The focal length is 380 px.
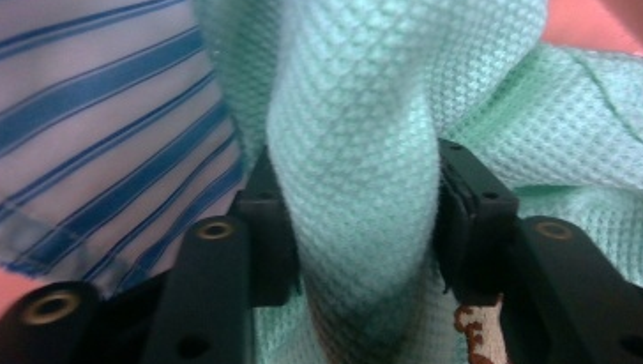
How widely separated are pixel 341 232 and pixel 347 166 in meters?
0.01

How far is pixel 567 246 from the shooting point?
7.0 centimetres

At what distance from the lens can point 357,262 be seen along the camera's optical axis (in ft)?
0.26

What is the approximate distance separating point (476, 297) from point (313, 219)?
40 mm

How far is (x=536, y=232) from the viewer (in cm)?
7.4

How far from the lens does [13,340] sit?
2.25 inches

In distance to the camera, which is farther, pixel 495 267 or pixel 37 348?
pixel 495 267

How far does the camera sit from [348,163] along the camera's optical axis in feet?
0.24

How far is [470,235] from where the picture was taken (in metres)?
0.08

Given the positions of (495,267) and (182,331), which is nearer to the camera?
(182,331)

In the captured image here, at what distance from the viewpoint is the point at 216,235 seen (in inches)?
2.92

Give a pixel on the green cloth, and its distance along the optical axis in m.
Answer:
(366, 165), 0.072 m

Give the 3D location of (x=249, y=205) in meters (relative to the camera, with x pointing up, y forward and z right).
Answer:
(-0.005, 0.079, -0.014)

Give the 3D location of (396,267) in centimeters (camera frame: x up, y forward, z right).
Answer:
(-1.8, 7.8, 1.5)

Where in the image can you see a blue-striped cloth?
(73, 96)

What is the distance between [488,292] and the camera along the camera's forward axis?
82 millimetres

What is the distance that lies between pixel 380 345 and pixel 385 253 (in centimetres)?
2.1

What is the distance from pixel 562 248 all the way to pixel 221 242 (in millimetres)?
63
